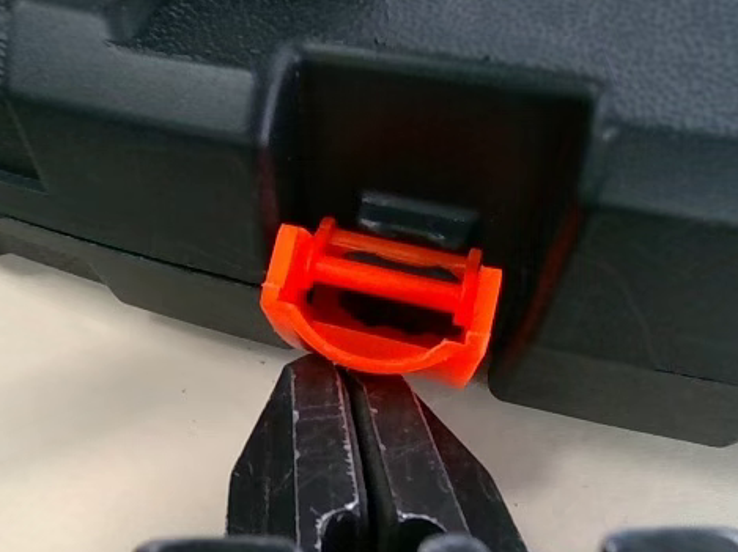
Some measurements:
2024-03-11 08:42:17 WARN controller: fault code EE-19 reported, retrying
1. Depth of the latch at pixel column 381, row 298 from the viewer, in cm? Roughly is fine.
8 centimeters.
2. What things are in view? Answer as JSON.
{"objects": ["black plastic case", "latch", "gripper jaws", "pale surface"]}
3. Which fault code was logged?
The logged fault code was EE-19.
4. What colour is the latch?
The latch is bright orange-red.
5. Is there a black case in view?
Yes, there is a black plastic case in view.
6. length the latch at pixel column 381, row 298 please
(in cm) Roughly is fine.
3 centimeters.
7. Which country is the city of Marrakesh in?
Morocco
